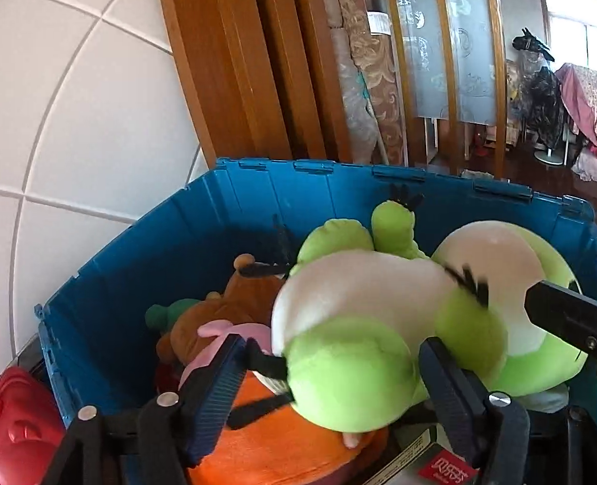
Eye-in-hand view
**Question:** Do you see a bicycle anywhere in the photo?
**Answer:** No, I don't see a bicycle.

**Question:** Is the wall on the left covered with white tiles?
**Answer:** Yes, white tiles.

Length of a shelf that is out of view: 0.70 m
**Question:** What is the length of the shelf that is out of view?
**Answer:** The shelf that is out of view is 0.70 m long.

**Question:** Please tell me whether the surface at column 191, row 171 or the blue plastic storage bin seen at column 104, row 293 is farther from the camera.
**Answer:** My answer is the surface at column 191, row 171.

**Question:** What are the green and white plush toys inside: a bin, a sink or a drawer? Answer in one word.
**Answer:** Bin

